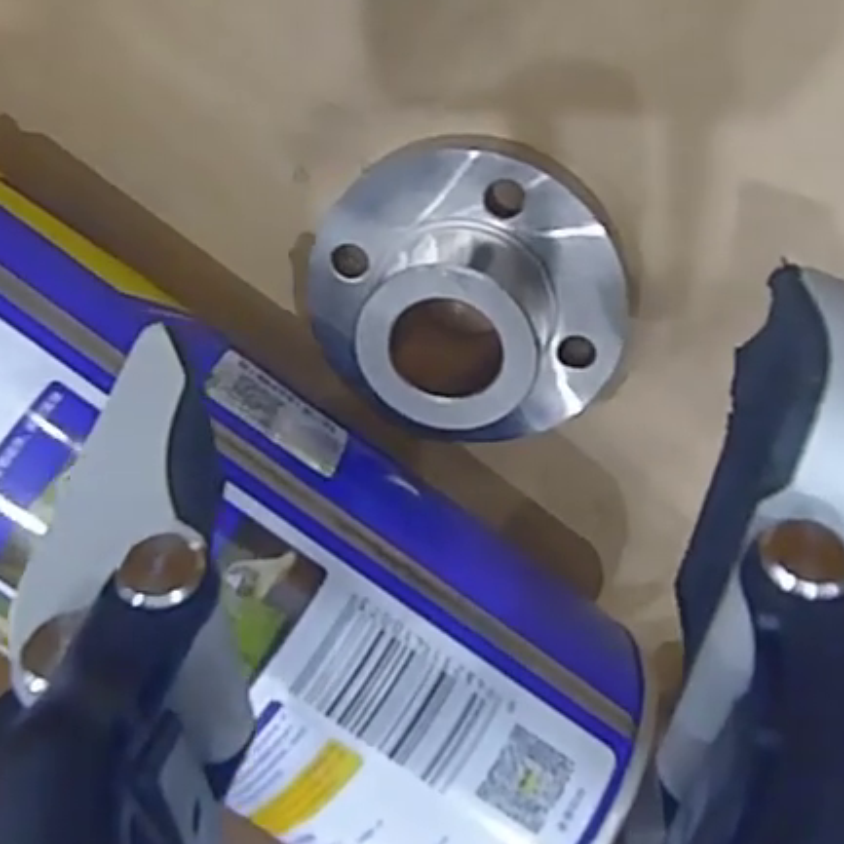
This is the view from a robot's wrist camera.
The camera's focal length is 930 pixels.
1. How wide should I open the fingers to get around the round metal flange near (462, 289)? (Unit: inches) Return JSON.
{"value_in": 2.0}
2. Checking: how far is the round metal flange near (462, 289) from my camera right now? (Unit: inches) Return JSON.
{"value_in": 5.8}
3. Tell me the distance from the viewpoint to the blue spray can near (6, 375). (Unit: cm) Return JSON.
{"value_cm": 13.2}
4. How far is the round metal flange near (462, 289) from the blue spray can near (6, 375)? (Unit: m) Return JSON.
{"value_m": 0.068}
